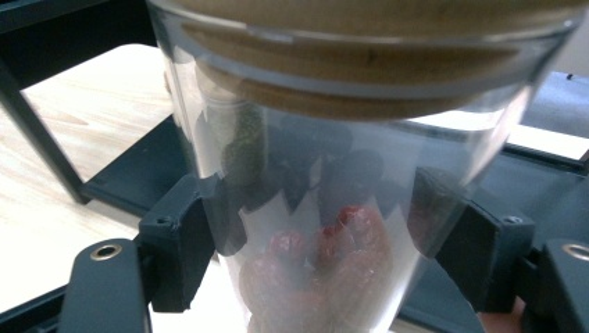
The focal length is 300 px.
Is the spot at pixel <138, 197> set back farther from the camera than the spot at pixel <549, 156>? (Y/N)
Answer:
N
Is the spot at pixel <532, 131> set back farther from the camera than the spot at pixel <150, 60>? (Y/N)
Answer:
N
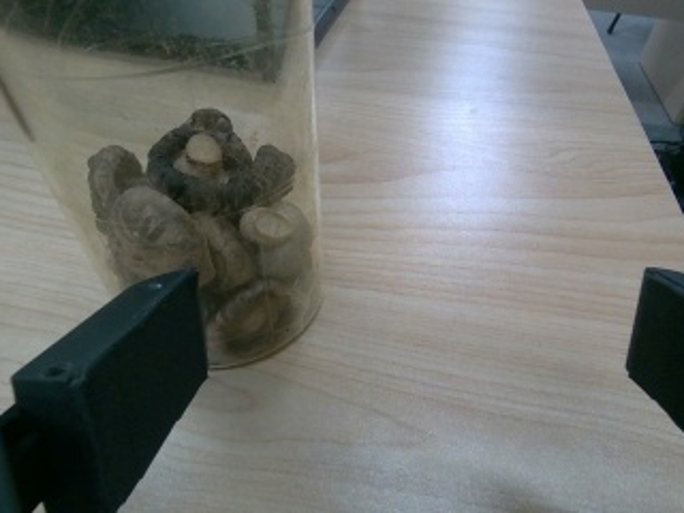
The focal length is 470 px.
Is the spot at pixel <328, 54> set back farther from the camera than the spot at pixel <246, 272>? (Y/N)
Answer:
Y
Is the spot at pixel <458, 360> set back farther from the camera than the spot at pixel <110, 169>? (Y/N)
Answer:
Y
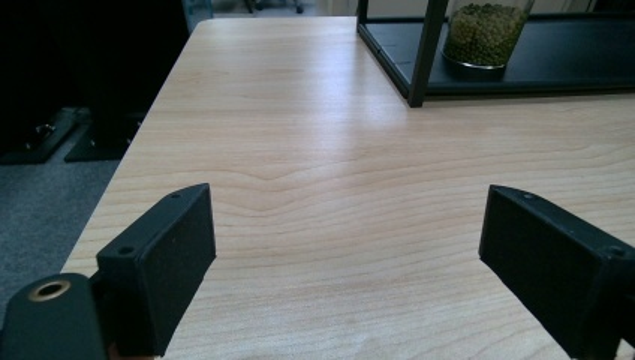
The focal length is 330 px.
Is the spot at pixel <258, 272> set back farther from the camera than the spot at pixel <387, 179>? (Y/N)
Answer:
N
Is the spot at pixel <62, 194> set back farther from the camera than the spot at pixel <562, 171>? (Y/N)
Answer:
Y
